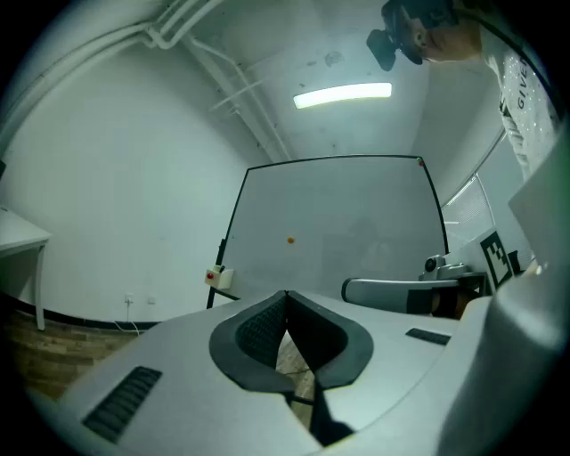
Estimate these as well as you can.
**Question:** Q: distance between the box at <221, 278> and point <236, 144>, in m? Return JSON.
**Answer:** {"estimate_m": 2.536}

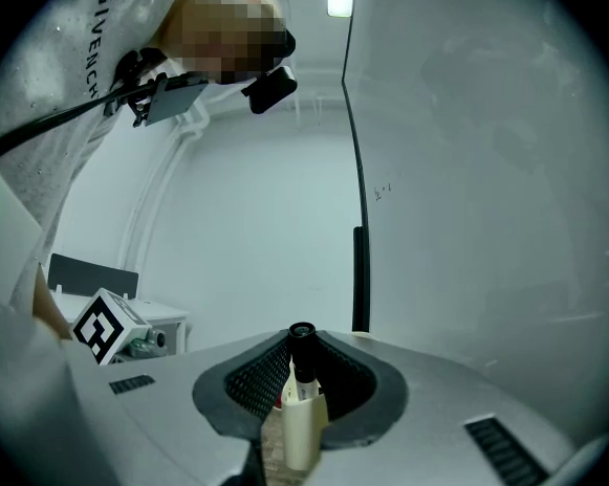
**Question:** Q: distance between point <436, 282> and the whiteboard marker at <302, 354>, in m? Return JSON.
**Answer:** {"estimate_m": 0.108}

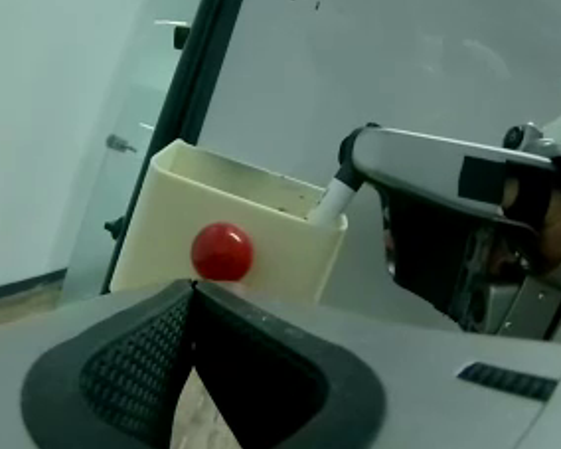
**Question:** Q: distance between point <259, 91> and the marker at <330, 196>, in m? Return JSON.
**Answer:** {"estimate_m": 0.143}

